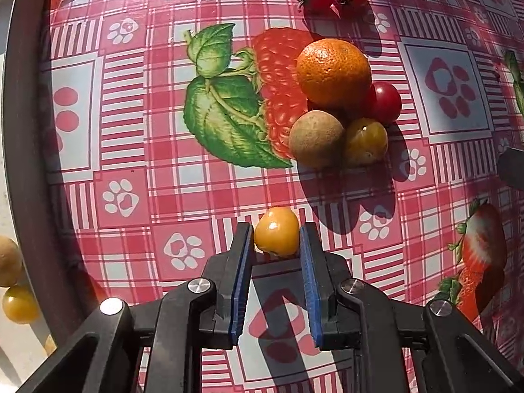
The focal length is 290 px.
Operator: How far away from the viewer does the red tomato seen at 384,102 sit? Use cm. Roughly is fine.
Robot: Estimated at 13 centimeters.
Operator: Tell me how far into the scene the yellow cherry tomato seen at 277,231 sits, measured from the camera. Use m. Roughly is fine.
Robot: It's about 0.11 meters away.
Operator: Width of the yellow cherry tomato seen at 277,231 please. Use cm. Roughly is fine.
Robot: Roughly 2 centimeters.
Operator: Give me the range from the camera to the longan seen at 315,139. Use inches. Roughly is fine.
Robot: Somewhere near 5 inches.
